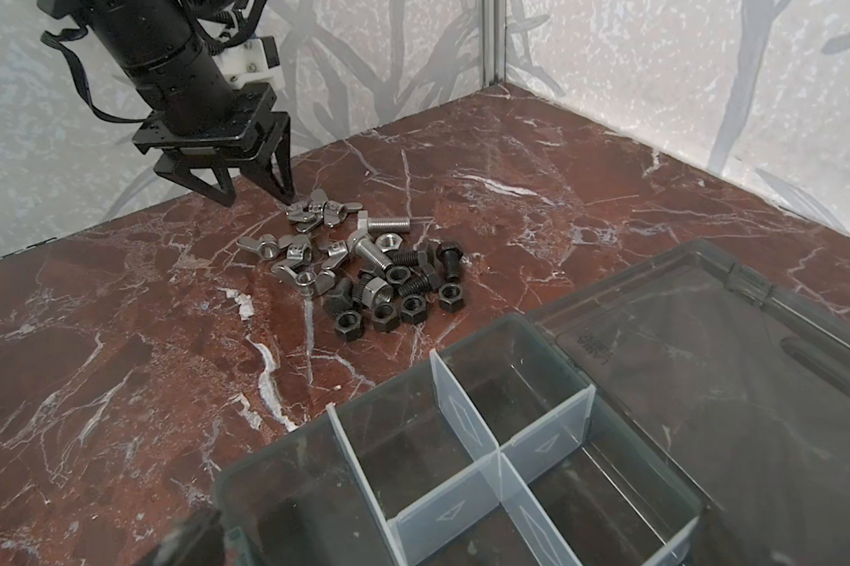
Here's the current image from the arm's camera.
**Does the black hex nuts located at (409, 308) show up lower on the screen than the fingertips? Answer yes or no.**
No.

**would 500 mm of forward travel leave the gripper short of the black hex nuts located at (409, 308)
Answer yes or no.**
No

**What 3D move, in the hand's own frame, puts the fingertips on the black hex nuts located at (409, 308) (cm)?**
The fingertips will meet the black hex nuts located at (409, 308) after a gripper-frame move of 3.1 cm to the left, 11.9 cm down and 26.6 cm forward.

